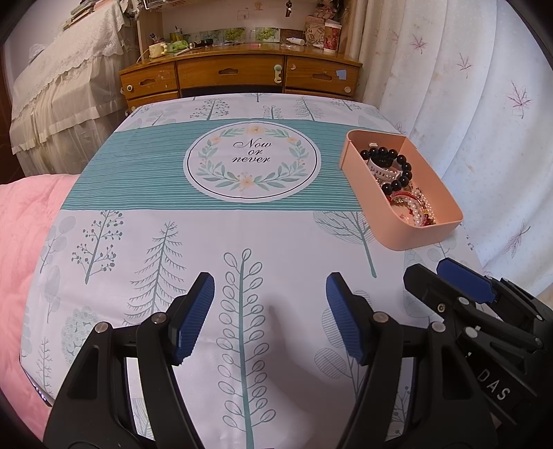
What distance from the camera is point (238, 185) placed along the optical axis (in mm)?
263

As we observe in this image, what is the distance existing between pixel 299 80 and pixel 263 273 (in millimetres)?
919

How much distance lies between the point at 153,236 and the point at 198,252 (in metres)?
0.06

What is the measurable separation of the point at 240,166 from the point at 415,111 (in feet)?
1.87

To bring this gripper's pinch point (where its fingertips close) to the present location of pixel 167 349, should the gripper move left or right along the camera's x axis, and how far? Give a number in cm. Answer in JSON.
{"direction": "left", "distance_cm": 3.8}

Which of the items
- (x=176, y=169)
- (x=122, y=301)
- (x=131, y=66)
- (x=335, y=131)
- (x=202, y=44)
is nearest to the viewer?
(x=122, y=301)

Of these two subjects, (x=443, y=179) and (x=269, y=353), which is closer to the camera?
(x=269, y=353)

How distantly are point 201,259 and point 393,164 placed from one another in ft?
1.01

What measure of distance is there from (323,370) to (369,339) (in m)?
0.11

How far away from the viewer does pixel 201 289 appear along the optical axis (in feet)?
0.32

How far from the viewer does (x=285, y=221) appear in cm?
23.0

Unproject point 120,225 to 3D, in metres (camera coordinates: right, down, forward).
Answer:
(-0.188, 0.010, 0.217)

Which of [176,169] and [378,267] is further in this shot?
[176,169]

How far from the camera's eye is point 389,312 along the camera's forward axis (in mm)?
168

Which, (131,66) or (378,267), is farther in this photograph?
(131,66)

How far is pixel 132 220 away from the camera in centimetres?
22.3

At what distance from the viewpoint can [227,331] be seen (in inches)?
6.20

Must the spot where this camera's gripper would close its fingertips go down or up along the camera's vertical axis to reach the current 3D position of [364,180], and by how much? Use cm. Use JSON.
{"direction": "up", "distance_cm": 7.8}

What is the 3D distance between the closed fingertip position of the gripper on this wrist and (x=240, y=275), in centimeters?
6.9

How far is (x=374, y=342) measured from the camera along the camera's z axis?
64mm

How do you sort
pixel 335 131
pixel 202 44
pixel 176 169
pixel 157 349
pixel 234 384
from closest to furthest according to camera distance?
1. pixel 157 349
2. pixel 234 384
3. pixel 176 169
4. pixel 335 131
5. pixel 202 44

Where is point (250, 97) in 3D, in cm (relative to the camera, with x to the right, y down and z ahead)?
(-5.2, -29.4, 45.9)

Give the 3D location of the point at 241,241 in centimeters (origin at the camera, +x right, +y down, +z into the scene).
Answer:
(-3.1, 2.5, 21.3)

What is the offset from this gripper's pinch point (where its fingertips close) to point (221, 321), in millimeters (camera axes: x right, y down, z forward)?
(-42, 54, 32)

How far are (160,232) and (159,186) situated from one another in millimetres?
80

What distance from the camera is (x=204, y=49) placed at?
0.76 metres

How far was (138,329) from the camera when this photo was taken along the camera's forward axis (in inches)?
2.46
